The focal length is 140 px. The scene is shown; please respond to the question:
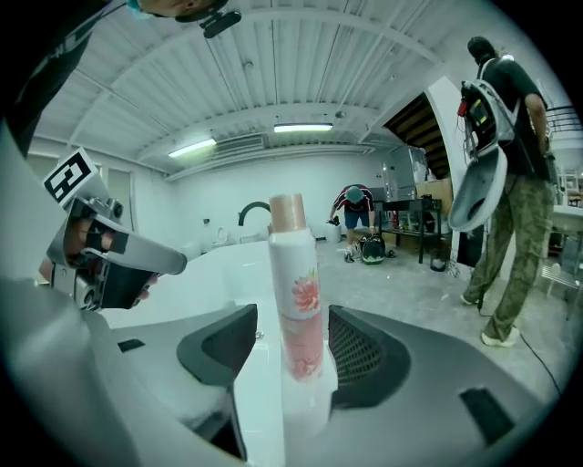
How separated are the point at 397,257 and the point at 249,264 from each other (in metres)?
2.166

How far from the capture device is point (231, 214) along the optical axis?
3698mm

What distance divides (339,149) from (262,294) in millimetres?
3956

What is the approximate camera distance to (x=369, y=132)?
262.1cm

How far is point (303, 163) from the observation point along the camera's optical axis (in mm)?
3674

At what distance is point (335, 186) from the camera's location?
12.650ft

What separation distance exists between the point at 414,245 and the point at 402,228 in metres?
0.438

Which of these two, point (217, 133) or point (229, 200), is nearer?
point (217, 133)

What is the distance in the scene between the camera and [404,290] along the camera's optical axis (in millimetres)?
1070

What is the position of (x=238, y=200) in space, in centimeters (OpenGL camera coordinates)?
(-150.4, 99.4, -365.8)

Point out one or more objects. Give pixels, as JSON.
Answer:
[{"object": "floral-print bottle", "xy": [296, 300]}]

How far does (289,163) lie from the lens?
143.17 inches

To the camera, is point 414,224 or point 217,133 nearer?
point 414,224

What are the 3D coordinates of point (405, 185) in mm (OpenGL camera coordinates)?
(2329, 1018, -2233)

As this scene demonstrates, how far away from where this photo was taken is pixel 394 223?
9.519 feet

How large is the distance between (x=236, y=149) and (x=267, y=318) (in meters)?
3.461

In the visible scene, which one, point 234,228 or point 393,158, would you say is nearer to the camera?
point 393,158

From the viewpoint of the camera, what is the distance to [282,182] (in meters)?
3.701
